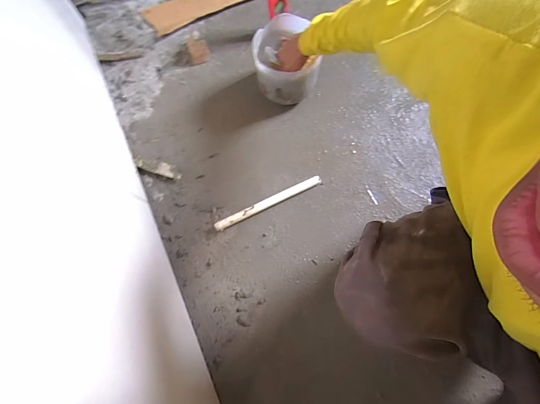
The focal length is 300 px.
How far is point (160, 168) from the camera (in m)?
0.725
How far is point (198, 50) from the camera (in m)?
0.797
